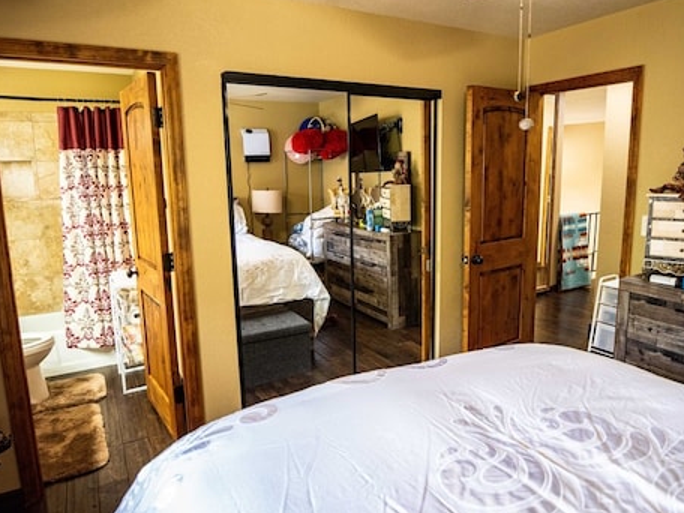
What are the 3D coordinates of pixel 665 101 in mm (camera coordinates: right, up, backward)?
(1891, 909, -2598)

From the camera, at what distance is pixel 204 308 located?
2489 millimetres

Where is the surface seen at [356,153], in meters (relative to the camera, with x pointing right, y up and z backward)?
(0.10, 0.71, -3.09)

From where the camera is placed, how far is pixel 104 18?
6.83 feet

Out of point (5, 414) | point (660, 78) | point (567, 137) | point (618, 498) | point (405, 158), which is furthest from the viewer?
point (567, 137)

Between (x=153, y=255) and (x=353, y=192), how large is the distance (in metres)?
1.34

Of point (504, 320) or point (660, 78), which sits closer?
point (660, 78)

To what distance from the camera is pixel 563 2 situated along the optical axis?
255 cm

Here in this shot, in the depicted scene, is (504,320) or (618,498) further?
(504,320)

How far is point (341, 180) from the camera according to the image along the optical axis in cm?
306

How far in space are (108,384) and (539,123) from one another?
12.4 feet

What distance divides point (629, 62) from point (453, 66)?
1.06 meters

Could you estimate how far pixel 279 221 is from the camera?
2.92 metres

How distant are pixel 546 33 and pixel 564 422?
2.93 m

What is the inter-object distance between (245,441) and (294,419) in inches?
6.2

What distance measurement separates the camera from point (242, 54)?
2394 millimetres

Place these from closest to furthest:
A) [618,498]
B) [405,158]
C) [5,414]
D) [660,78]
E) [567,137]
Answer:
[618,498]
[5,414]
[660,78]
[405,158]
[567,137]

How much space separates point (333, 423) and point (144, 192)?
6.22ft

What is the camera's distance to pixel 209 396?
8.49 feet

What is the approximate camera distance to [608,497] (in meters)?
1.01

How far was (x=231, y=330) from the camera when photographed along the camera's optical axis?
2.58 m

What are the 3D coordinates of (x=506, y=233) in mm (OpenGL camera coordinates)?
(1200, 172, -3296)

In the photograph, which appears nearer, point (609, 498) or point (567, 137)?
point (609, 498)
